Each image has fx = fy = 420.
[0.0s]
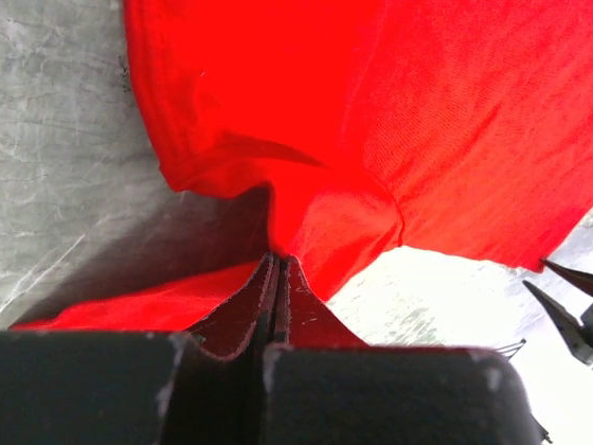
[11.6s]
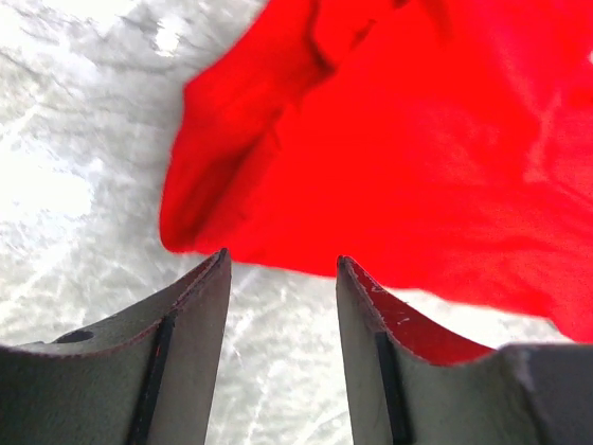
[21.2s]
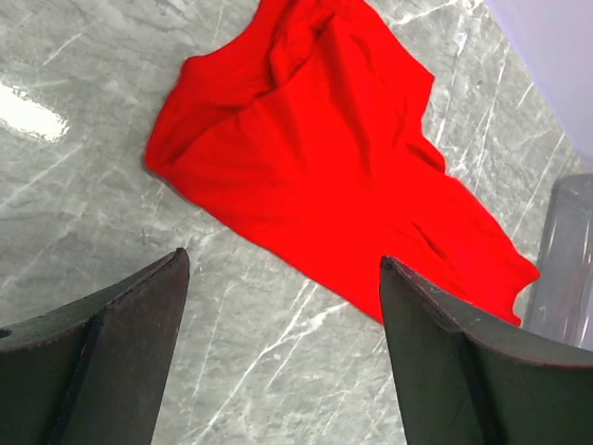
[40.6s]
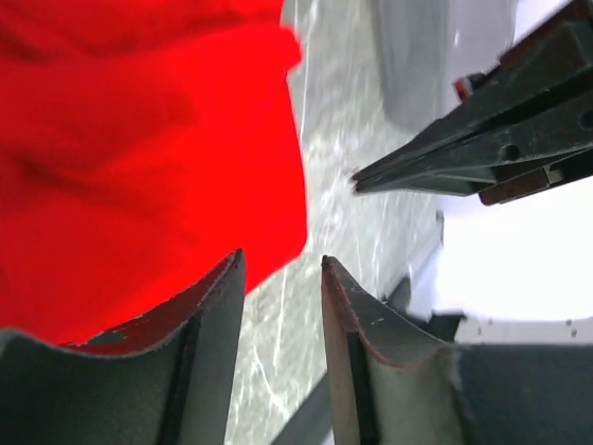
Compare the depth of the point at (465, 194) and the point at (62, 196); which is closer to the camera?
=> The point at (62, 196).
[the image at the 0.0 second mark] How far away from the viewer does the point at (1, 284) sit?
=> 17 centimeters.
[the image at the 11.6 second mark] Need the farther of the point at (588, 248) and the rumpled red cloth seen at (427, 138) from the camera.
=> The point at (588, 248).
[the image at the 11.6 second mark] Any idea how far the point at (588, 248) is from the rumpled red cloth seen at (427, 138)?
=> 20 centimeters.
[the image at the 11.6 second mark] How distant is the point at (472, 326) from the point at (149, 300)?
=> 32 centimeters.
